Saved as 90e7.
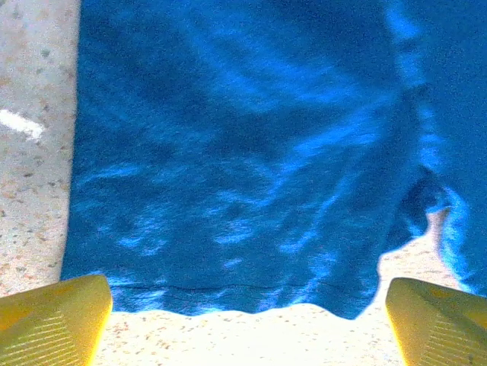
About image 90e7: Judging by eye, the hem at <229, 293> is 16.4 centimetres from the camera.
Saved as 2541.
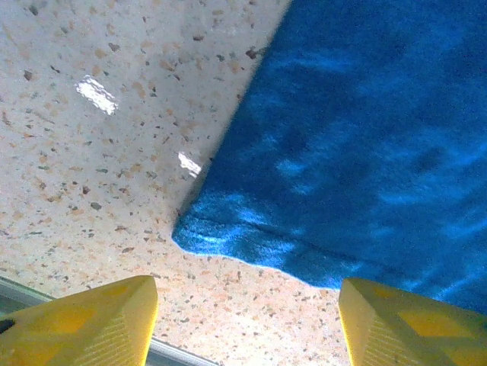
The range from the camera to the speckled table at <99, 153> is 9.6 centimetres.
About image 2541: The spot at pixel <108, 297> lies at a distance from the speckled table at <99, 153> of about 4.6 centimetres.
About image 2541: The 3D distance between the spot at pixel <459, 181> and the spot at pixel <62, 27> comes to 13.7 centimetres.
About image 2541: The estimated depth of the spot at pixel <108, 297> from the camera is 7.5 centimetres.
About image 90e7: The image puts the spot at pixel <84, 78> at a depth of 9.4 centimetres.
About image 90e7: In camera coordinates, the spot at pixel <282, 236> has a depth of 15.4 centimetres.
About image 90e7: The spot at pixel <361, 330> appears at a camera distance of 23.1 centimetres.
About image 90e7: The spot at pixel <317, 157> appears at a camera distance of 13.3 centimetres.
